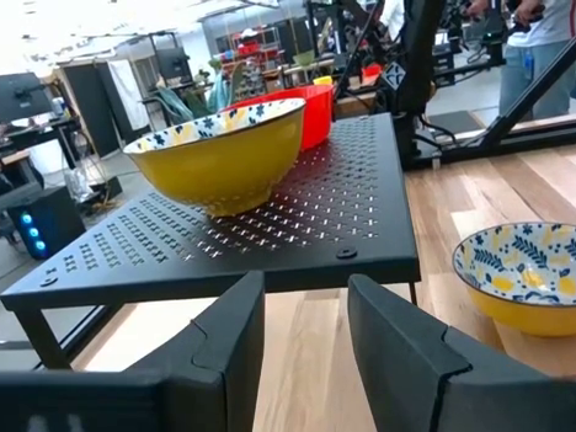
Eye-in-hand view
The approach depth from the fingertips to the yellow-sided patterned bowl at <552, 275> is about 8 in.
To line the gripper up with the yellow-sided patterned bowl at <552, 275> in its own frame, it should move 9 in to the right and 4 in down.
